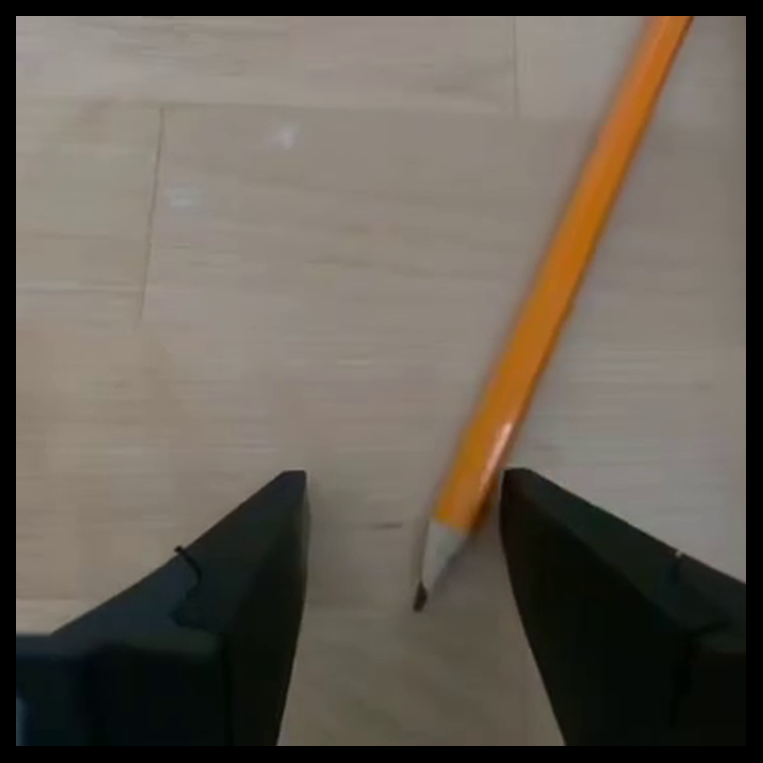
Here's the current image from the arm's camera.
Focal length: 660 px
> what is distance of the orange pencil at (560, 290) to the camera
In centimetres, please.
11.4
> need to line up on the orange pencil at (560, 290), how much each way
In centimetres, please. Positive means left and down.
-2.8, -3.1
